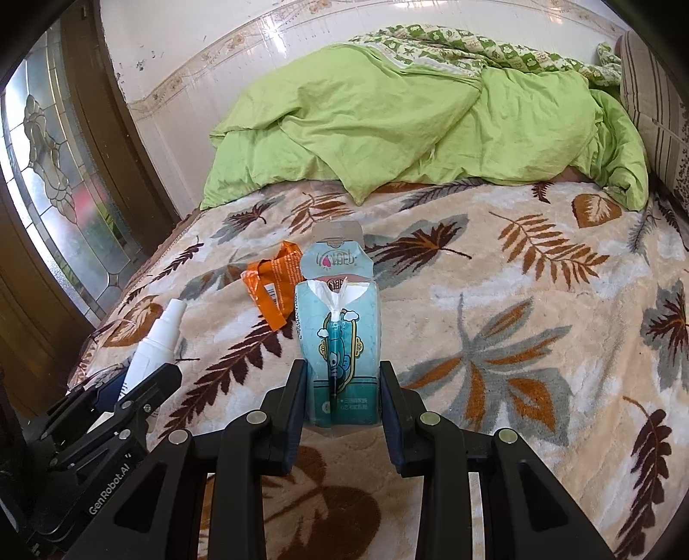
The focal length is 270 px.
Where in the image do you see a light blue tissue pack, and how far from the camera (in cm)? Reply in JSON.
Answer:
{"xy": [340, 345], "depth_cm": 11.2}

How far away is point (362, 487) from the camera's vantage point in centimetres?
13.2

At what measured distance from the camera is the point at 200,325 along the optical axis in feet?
0.914

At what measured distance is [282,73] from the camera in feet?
1.394

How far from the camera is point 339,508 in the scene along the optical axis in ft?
0.406

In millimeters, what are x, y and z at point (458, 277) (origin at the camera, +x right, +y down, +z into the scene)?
(116, -20, 241)

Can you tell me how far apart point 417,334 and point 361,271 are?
100 mm

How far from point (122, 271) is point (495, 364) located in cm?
105.8

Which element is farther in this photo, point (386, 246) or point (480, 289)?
point (386, 246)

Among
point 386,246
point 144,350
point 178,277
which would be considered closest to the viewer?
point 144,350

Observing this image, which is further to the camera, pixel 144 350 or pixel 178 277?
pixel 178 277

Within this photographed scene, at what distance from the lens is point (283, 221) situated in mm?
431

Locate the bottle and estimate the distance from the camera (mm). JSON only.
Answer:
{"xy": [155, 340], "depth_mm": 145}

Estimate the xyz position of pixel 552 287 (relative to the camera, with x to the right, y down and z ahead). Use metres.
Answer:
(0.205, -0.010, 0.195)

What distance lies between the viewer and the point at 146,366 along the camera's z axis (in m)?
0.133

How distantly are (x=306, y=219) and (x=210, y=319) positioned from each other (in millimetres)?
221

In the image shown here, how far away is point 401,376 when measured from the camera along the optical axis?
18.6 centimetres

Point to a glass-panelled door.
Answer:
[56,172]

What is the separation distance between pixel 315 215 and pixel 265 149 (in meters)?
0.200

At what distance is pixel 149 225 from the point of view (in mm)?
814
